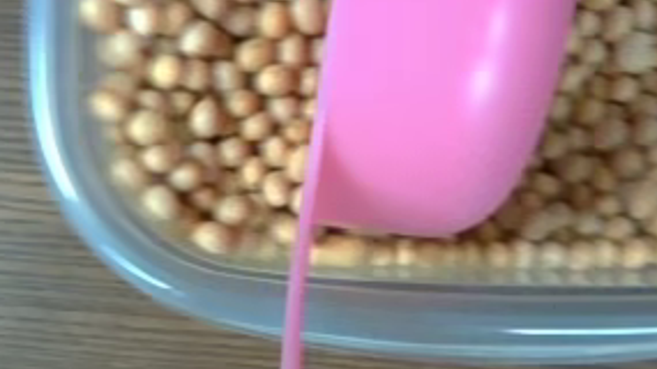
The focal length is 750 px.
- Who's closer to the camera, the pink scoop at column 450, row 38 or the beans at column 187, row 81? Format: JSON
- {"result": "pink scoop"}
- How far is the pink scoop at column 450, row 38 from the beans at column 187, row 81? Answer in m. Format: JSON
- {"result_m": 0.049}
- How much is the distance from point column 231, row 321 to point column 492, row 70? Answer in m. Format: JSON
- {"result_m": 0.058}
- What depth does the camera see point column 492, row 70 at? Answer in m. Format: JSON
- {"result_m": 0.114}
